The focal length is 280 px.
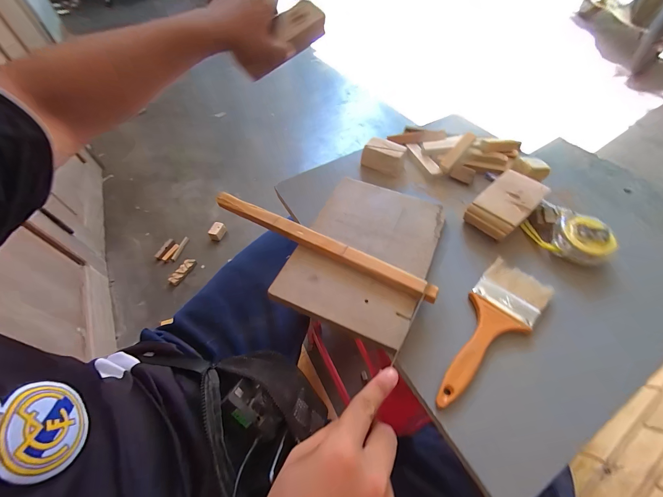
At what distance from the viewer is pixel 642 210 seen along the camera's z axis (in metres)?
1.04

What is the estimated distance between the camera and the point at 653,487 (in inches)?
15.93

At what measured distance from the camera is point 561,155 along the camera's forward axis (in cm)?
111.0

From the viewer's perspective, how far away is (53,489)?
0.17 meters

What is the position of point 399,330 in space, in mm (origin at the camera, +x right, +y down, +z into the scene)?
(72, 87, 296)

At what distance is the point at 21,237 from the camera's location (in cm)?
71.7

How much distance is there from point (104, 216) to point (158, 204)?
0.681 ft

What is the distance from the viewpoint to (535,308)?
31.0 cm

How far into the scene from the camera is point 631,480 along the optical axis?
0.43 meters

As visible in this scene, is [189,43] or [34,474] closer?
[34,474]

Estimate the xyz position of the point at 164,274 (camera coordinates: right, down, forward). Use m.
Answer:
(-0.583, 0.091, 0.981)

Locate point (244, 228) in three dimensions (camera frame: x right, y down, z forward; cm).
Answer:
(-33.4, -7.4, 108.1)

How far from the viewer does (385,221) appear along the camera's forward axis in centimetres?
38.2

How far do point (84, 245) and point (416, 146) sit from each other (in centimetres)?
107.7

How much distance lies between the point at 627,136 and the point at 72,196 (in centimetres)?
271.1

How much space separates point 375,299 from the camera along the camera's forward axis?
315mm

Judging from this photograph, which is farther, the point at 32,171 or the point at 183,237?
the point at 183,237

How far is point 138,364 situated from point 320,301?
24.9 centimetres

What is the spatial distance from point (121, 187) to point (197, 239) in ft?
2.04

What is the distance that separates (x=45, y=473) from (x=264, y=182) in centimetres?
117.4

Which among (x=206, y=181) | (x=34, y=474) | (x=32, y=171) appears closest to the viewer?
(x=34, y=474)

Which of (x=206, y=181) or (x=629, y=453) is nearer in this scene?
(x=629, y=453)

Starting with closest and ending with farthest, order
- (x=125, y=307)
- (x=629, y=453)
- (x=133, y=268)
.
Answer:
(x=629, y=453) → (x=125, y=307) → (x=133, y=268)
